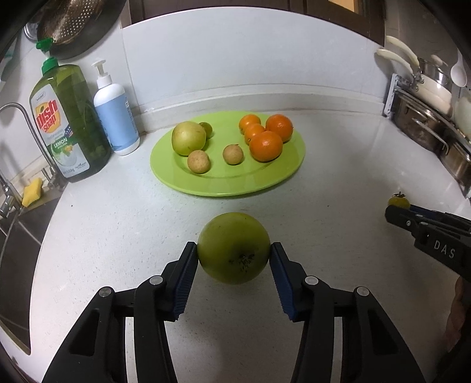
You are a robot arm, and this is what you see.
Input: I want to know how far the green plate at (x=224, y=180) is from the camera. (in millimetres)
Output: 203 millimetres.
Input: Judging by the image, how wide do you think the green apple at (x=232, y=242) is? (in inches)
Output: 1.8 inches.
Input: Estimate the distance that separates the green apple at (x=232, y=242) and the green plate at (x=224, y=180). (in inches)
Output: 4.4 inches.
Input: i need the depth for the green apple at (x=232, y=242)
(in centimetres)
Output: 10.1 centimetres.
